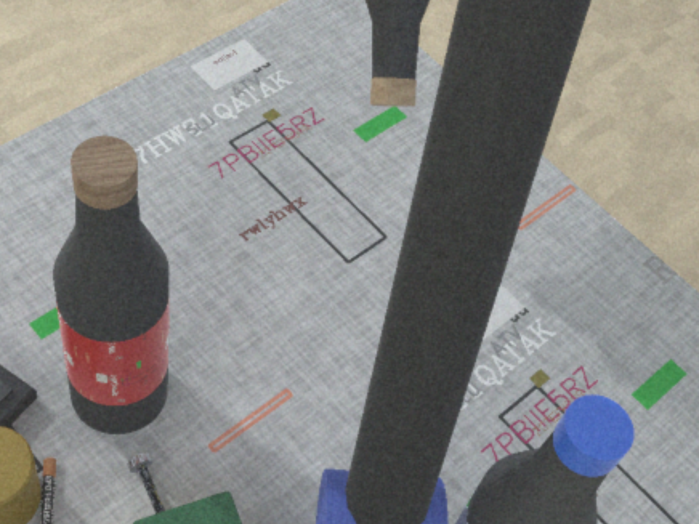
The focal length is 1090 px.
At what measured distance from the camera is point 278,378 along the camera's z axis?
71.1 centimetres

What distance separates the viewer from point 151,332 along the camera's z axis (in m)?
0.591

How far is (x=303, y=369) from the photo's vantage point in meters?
0.717

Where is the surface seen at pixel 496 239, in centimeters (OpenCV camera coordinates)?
(5.4, -0.8, 40.1)

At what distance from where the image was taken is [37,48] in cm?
175.8

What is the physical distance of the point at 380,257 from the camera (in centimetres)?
77.5

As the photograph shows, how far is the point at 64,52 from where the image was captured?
1.762 metres

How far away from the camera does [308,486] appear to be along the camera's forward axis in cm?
67.3

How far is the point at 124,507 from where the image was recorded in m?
0.650

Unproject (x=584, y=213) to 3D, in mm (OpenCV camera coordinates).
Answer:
(177, -36, 824)

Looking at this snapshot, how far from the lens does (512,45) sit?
34.4cm

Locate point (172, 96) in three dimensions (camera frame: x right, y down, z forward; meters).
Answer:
(-0.135, -0.126, 0.831)
